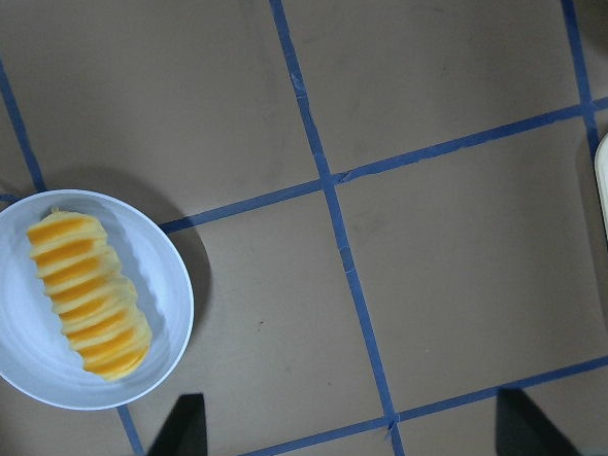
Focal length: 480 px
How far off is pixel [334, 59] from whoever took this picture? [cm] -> About 41.1 cm
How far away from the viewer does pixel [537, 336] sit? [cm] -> About 45.1 cm
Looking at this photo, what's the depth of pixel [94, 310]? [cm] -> About 40.3 cm
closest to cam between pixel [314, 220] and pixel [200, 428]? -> Pixel [200, 428]
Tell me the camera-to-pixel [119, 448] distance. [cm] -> About 47.3 cm
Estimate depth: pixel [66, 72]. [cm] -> About 41.4 cm
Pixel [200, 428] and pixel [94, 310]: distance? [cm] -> About 30.1 cm
